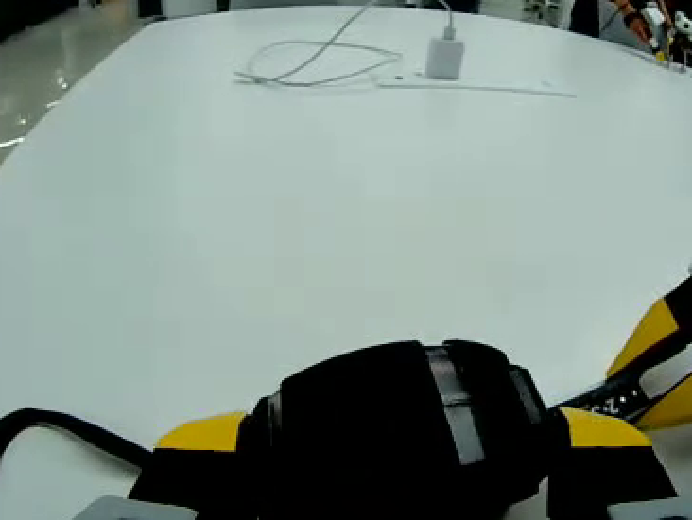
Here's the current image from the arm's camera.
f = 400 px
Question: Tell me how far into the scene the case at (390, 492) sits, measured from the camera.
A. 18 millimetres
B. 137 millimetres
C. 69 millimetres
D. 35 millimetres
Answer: C.

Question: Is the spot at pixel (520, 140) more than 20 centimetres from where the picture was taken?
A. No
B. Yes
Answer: B.

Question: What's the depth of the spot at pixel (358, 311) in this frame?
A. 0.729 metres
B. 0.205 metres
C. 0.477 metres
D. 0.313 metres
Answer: B.

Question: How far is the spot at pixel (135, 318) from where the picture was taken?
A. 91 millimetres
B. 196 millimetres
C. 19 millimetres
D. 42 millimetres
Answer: B.

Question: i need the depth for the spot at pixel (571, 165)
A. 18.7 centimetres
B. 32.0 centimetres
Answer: B.

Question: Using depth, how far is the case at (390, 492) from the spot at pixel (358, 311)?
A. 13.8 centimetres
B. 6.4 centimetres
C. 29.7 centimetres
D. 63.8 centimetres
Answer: A.

